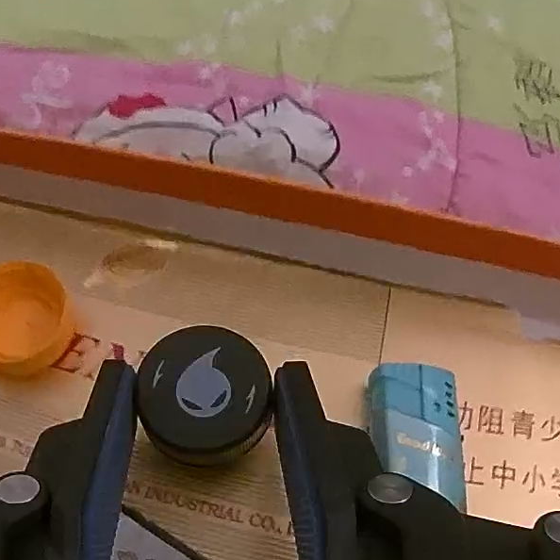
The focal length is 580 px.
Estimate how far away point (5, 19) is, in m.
0.24
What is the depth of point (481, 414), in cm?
13.3
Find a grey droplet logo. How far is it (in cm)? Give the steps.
Pixel: (201, 383)
Endpoints: (193, 360), (212, 416)
Span in the image = √((212 - 193)² + (416 - 360)²) = 59 px
Actual span ≈ 1.2 cm
Depth = focal length × actual span / span in the image = 580 × 1.2 / 59 = 11.8 cm
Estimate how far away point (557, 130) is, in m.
0.19
